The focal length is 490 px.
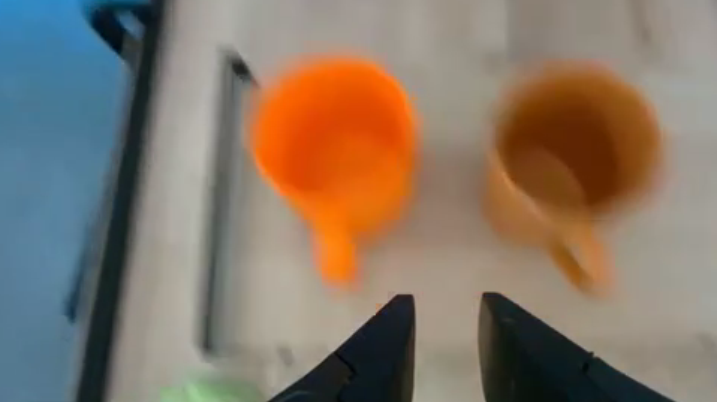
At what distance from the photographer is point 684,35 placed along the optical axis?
0.513 meters

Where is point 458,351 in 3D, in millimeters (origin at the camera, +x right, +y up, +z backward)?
(64, -97, -300)

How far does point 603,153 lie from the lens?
0.279m

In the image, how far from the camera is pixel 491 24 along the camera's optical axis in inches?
21.38

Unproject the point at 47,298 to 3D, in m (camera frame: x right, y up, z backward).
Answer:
(-0.892, -0.283, -1.459)

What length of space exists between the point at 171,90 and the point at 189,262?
196mm

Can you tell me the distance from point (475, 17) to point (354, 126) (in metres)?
0.308

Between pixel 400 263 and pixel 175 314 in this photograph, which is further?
pixel 175 314

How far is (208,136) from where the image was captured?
53.0 cm

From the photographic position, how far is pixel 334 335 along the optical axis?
12.18 inches

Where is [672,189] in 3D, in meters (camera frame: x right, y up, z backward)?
(0.219, 0.009, -0.318)

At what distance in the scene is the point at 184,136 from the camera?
0.533 metres

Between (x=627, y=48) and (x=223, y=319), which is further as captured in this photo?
(x=627, y=48)

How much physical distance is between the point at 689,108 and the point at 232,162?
330 mm

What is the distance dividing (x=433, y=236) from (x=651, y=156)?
141mm

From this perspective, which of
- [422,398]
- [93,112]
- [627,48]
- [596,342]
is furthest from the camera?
[93,112]

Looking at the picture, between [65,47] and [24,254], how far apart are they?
0.701 metres

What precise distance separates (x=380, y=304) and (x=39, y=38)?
6.171ft

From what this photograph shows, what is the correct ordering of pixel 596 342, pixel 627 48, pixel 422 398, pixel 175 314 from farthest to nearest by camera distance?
pixel 627 48, pixel 175 314, pixel 422 398, pixel 596 342

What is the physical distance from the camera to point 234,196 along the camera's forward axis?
0.338 m

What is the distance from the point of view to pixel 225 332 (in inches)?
12.28

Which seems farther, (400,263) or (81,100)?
(81,100)

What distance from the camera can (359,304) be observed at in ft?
1.031
